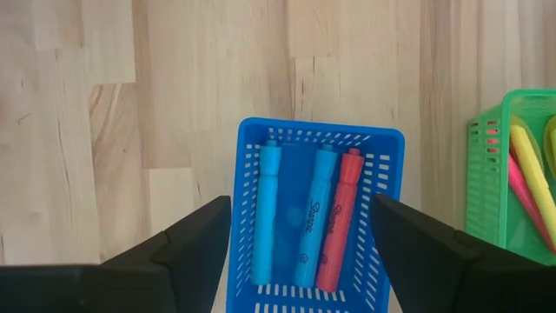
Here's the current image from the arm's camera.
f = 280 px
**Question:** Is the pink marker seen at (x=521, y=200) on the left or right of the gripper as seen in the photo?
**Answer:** For the pink marker seen at (x=521, y=200), it's right.

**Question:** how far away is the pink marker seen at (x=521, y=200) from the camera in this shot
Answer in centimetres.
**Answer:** 23.6 cm, roughly.

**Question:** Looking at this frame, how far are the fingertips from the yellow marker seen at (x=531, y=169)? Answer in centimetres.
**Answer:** Around 22.7 cm to the yellow marker seen at (x=531, y=169).

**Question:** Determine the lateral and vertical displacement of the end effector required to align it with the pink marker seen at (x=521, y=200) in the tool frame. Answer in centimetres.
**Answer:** Aligning the claw with the pink marker seen at (x=521, y=200) in the end effector's frame takes 19.8 cm to the right and 6.0 cm down.

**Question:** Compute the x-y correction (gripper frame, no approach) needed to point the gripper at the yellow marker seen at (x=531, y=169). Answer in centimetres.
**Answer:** The sideways and vertical offset from the gripper's axis to the yellow marker seen at (x=531, y=169) is 19.6 cm to the right and 3.2 cm down.

